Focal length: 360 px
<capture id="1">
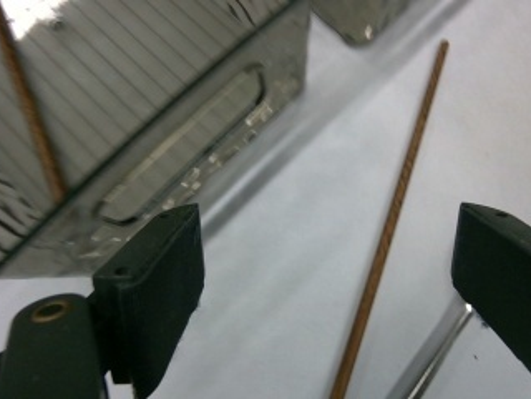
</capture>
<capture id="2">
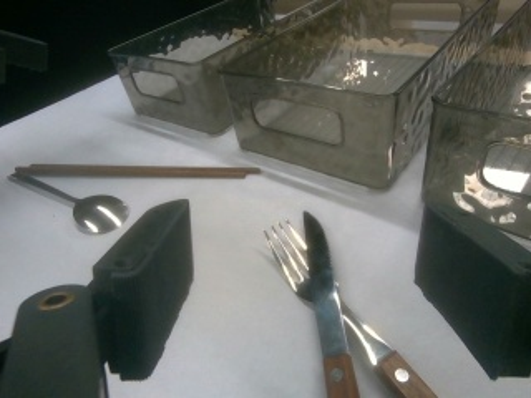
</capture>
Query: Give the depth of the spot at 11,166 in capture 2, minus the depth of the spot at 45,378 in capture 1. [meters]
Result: 0.343
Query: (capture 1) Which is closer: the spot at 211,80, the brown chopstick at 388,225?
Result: spot at 211,80
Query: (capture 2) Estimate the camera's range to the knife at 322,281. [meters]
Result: 0.204
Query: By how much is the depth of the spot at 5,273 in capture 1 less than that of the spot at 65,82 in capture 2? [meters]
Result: 0.534
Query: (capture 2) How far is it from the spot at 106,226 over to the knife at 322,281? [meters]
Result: 0.182
